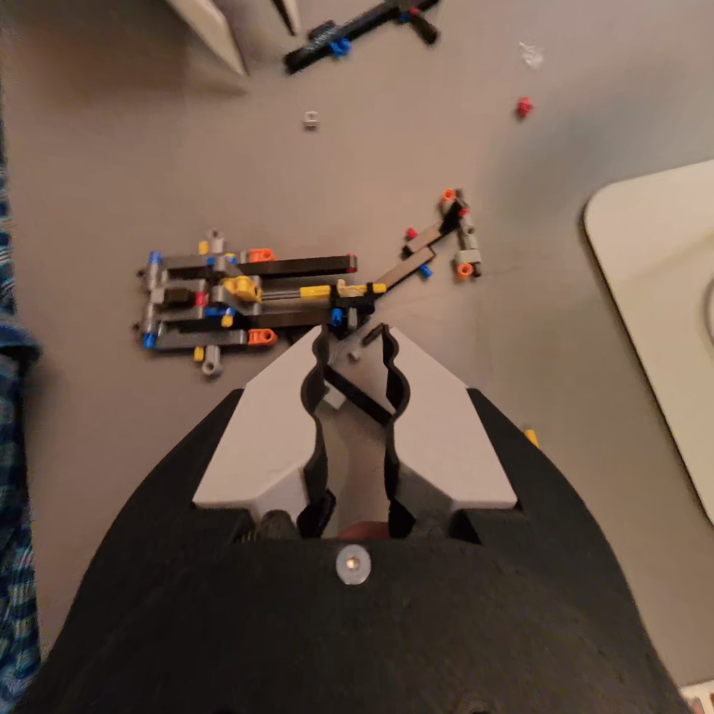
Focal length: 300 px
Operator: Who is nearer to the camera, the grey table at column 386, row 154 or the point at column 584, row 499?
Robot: The point at column 584, row 499 is closest.
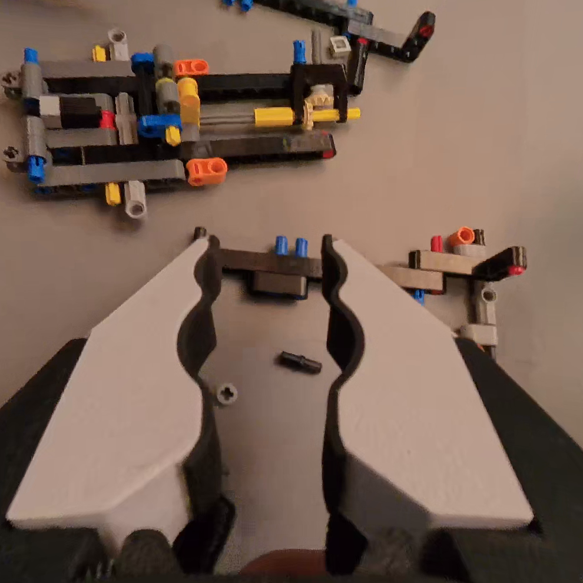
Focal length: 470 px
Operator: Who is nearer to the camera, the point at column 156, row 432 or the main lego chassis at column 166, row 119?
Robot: The point at column 156, row 432 is closest.
